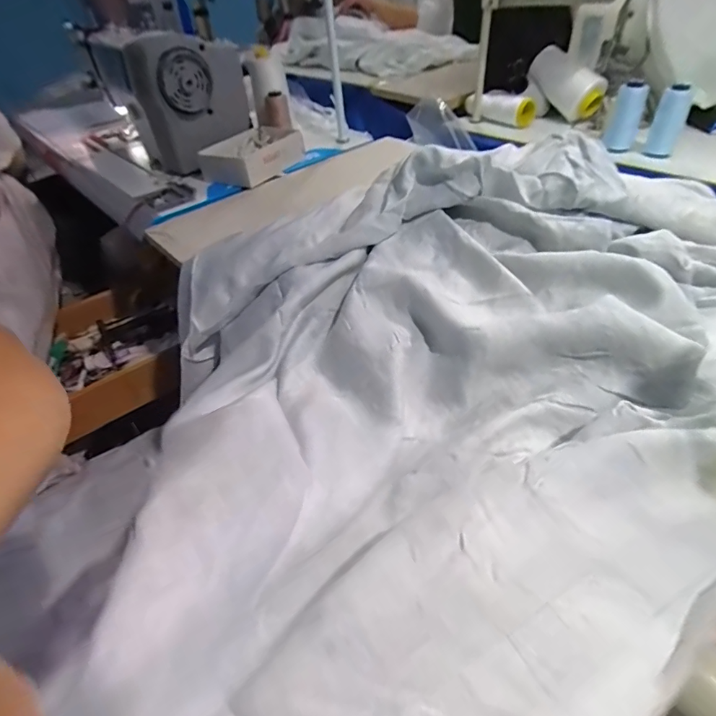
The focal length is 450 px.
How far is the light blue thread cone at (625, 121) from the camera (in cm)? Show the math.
Edge pixels: (636, 80), (614, 152)
Actual size ≈ 13.8 cm
Size in the image = √((636 - 614)² + (152 - 80)²) = 75 px
Depth = focal length · actual size / size in the image = 450 · 13.8 / 75 = 82.8 cm
